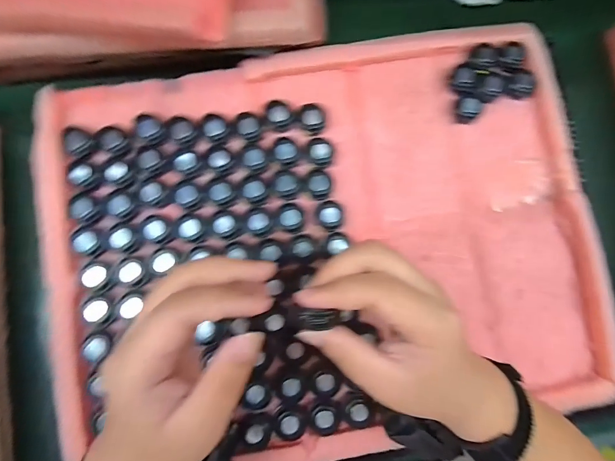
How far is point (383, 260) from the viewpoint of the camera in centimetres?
18.3

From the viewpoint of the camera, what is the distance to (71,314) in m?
0.299

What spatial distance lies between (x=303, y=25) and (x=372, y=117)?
0.340 feet

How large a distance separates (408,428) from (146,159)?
12.37 inches

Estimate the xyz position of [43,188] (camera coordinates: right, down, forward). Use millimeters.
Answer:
(-235, -38, 308)

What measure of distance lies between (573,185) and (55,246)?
1.590 feet

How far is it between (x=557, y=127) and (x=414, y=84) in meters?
0.151

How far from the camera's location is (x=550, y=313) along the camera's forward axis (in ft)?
1.046

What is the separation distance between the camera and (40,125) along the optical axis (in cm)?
31.6

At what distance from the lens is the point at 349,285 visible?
0.174 m

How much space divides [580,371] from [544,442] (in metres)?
0.090

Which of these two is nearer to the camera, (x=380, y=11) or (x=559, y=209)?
(x=559, y=209)

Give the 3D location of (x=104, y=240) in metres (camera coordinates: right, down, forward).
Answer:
(-0.183, 0.009, 0.310)

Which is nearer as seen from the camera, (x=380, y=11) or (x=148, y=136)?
(x=148, y=136)

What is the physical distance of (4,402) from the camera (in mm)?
295

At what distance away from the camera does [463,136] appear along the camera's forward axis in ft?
1.090

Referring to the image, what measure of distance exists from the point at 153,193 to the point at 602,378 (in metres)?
0.451

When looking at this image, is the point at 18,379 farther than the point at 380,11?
No

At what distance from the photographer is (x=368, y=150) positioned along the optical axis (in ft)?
1.089

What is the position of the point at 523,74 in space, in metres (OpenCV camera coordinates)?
(0.220, -0.159, 0.334)

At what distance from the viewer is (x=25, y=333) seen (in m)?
0.323
